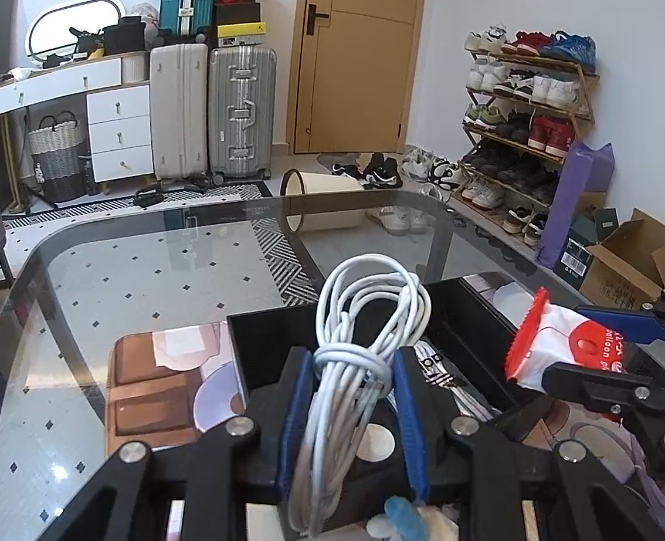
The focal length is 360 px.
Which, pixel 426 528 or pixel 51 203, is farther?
pixel 51 203

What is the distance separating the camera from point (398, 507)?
5.63 inches

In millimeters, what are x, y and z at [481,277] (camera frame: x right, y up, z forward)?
(179, -9, 410)

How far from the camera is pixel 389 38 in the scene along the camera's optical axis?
84.44 inches

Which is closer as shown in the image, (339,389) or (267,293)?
(339,389)

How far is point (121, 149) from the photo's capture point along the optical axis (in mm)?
1547

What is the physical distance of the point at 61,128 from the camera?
4.457 feet

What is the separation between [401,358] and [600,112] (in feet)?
5.730

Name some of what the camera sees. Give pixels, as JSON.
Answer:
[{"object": "coiled white cable", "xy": [356, 344]}]

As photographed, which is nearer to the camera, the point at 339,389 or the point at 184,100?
the point at 339,389

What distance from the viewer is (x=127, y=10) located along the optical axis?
139.9cm

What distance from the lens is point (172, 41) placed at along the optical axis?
1390 mm

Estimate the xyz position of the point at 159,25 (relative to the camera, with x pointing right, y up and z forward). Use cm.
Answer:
(-87.0, 118.6, 131.7)

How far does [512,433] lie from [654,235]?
4.725ft

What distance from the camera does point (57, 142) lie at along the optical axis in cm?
138.9

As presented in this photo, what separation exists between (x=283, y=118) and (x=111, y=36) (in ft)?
4.153

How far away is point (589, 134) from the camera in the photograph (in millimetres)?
1259

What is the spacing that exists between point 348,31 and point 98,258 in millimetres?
2307
